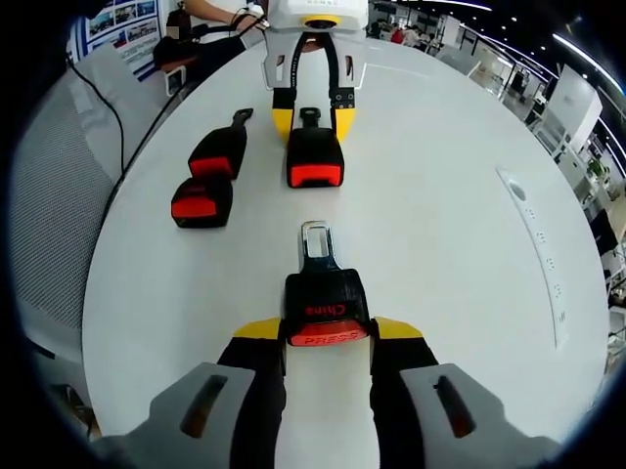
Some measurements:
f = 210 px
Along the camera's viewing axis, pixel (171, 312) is 0.126 m out.
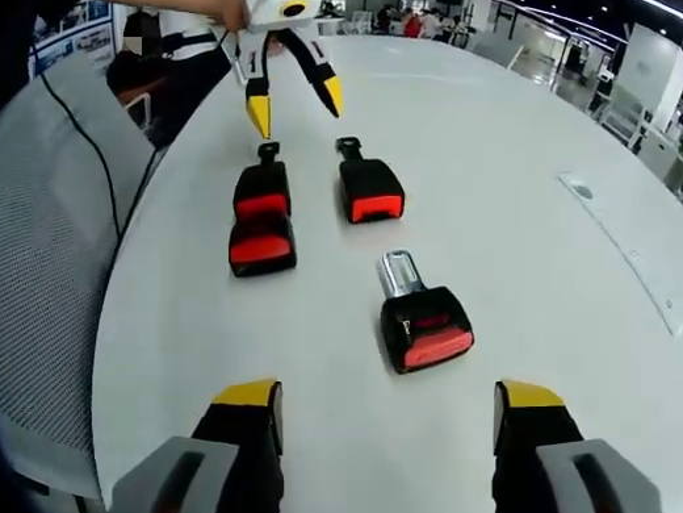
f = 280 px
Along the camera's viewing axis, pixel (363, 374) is 0.164 m out.
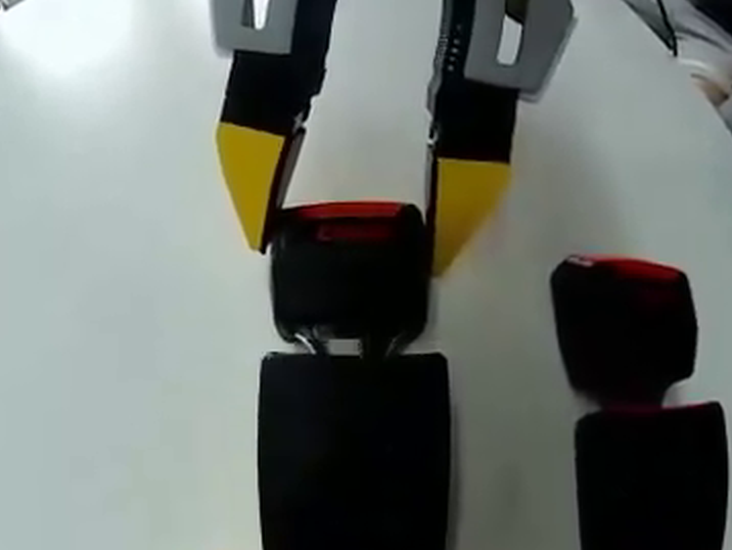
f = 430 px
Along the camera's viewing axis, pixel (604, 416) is 0.111 m out.
